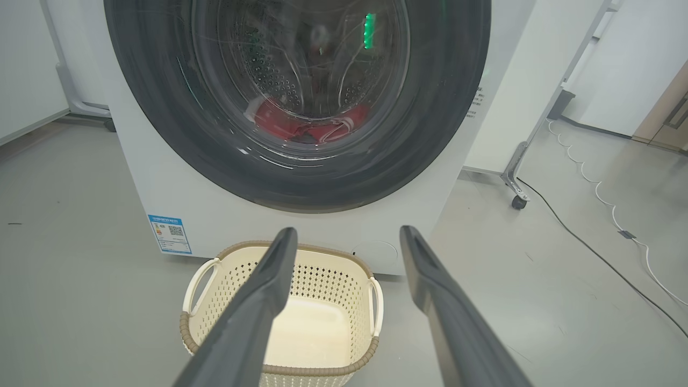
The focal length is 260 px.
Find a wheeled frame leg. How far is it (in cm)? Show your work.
Location: (522, 199)
Endpoints: (514, 152), (516, 209)
Size in the image = sqrt((516 - 514)^2 + (209 - 152)^2) = 57 px
Physical size: about 24.8 cm
Depth = focal length * physical size / size in the image = 260 * 24.8 / 57 = 113.1 cm
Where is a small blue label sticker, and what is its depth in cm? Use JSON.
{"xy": [168, 227], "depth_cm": 53.5}
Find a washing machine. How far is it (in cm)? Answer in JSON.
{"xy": [299, 106], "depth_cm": 47.3}
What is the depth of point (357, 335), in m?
0.48
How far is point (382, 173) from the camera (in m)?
0.42
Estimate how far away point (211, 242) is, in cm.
55.9
